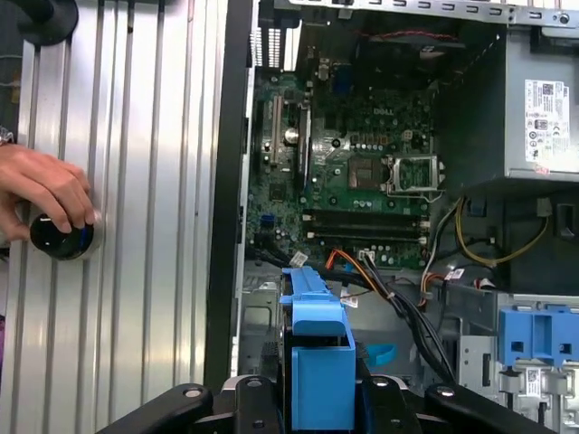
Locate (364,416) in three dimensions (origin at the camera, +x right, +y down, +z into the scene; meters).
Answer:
(0.023, 0.057, 0.105)

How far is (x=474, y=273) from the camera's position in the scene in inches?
17.39

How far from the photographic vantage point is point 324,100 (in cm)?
46.8

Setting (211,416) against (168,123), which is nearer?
(211,416)

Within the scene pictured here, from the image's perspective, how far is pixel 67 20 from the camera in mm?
475

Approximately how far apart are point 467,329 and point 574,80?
257 mm

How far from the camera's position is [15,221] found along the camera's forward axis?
41.8 cm

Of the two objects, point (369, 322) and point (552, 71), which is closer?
point (552, 71)

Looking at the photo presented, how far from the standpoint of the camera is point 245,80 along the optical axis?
30.5cm

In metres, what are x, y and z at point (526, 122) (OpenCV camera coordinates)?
(0.222, -0.091, 0.329)

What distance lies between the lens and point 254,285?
1.513ft

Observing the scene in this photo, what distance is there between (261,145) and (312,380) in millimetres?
375

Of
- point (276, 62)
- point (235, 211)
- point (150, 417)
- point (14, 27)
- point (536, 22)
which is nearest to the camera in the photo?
point (150, 417)

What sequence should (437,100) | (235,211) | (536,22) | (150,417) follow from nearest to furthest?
(150,417), (235,211), (536,22), (437,100)

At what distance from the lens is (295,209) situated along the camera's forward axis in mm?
458

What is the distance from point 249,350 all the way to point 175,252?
0.520 feet

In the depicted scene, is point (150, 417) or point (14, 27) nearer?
point (150, 417)

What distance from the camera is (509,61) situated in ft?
1.089

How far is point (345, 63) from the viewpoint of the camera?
1.413 feet

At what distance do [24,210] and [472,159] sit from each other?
52.9 cm

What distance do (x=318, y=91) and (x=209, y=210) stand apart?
211 mm

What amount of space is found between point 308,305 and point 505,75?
0.328 metres

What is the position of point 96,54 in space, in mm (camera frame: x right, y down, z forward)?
(-258, -225, 479)
